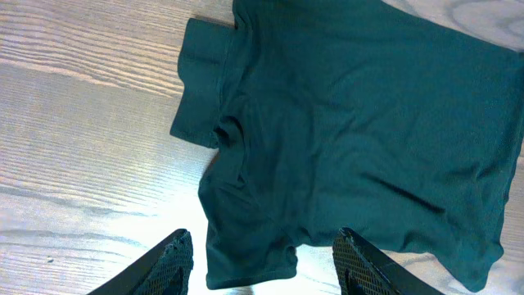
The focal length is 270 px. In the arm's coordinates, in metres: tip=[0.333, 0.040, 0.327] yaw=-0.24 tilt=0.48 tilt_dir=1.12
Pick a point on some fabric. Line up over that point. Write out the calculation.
Fabric: at (354, 103)
Going straight down, the gripper lands at: (240, 172)
Offset right in the image ≈ 0.189 m
Offset up in the image ≈ 0.114 m
Image right, in the arm's axes = (cos(yaw), sin(yaw)) = (cos(-0.24), sin(-0.24)) = (0.971, -0.238)
Image up, in the arm's axes = (-sin(yaw), cos(yaw)) = (0.238, 0.971)
Move = offset right · image right + offset up · image up = 0.189 · (0.971, -0.238) + 0.114 · (0.238, 0.971) = (0.211, 0.066) m
New position = tip + move = (0.333, 0.040) + (0.211, 0.066) = (0.544, 0.106) m
Length of the move = √(0.211² + 0.066²) = 0.221 m
Lined up before the move (within 0.02 m)? 0.221 ≥ 0.02, so no
